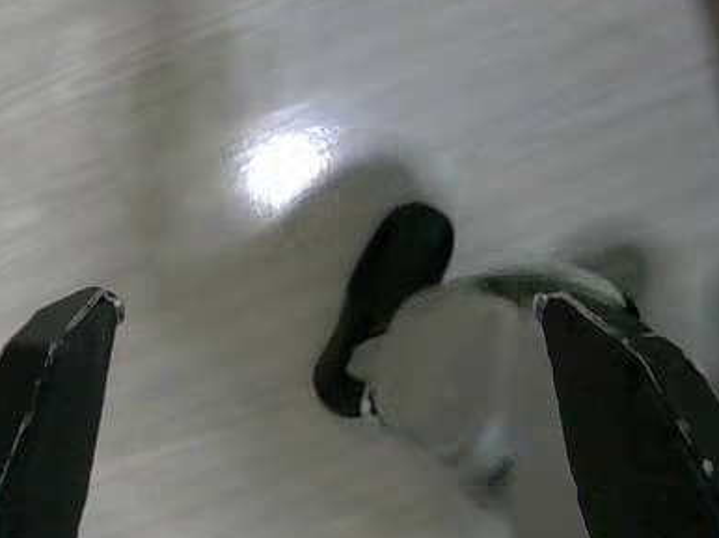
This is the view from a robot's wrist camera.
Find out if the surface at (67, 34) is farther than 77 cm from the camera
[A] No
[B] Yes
[A] No
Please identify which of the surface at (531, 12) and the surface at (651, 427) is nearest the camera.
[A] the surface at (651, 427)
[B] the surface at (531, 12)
[A] the surface at (651, 427)
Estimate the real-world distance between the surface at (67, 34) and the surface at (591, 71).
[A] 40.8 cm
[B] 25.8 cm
[A] 40.8 cm
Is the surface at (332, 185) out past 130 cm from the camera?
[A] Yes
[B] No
[B] No
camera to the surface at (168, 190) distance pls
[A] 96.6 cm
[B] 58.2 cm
[B] 58.2 cm
